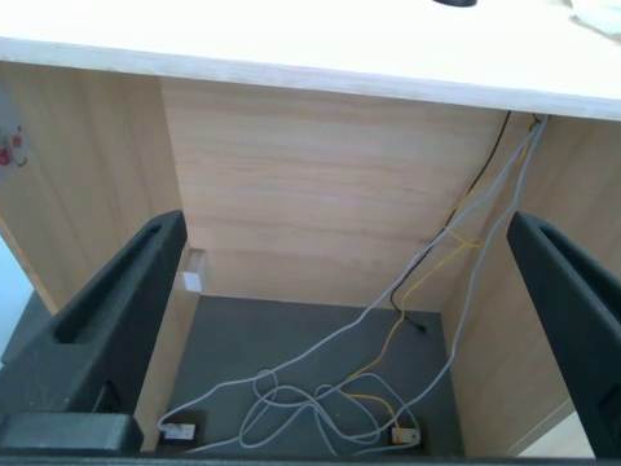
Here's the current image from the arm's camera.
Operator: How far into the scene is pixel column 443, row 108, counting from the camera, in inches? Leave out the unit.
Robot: 32
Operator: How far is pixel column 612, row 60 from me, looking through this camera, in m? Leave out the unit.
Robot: 0.34
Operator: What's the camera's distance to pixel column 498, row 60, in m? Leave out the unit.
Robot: 0.32
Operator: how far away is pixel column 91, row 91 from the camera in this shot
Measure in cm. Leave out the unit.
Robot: 56
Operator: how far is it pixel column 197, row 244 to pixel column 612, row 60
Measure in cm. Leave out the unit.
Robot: 94
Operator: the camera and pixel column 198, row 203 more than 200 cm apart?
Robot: No.
